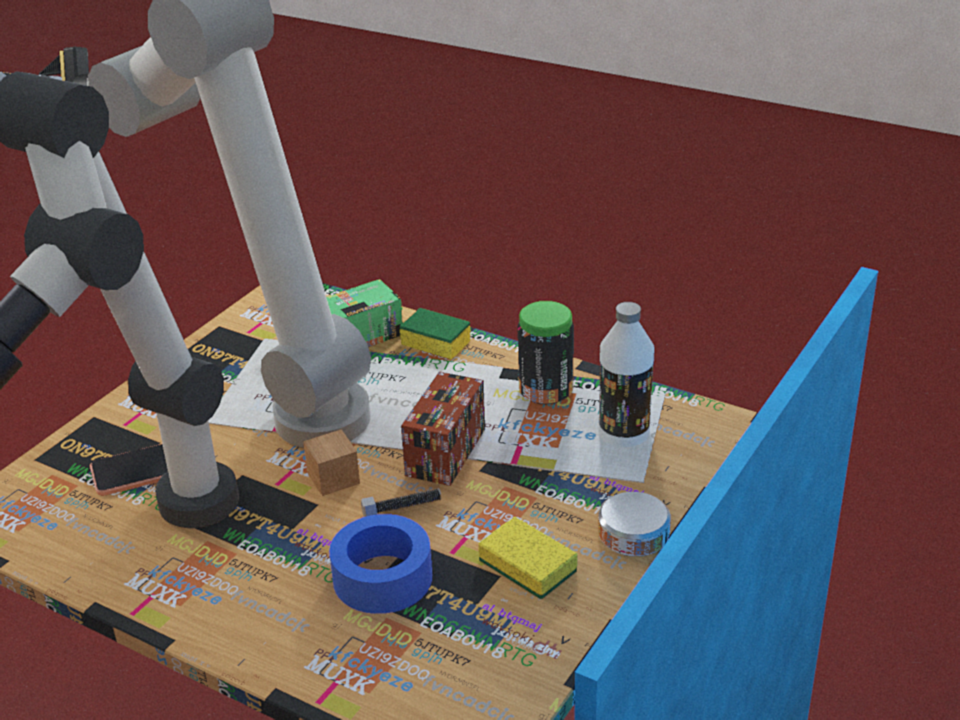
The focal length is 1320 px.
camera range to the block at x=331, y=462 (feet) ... 5
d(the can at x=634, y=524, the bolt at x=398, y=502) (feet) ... 1
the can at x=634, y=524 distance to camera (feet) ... 5
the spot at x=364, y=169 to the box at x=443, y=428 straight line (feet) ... 9
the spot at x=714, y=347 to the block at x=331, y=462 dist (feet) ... 6
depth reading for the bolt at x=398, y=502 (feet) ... 5
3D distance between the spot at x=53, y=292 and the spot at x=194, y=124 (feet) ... 12
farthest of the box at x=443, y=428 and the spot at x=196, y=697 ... spot at x=196, y=697
